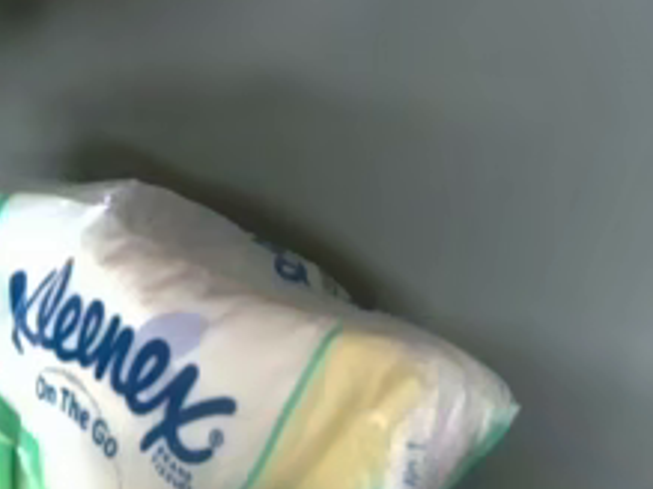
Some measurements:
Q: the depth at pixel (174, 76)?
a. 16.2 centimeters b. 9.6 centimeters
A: b
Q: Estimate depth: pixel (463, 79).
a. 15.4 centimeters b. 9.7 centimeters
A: b
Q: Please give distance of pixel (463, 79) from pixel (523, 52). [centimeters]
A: 0.6 centimeters
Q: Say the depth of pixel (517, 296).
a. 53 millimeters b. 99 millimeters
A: b
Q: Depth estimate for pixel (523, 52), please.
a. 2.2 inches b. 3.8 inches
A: b
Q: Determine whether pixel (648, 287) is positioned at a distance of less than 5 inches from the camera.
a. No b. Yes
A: b
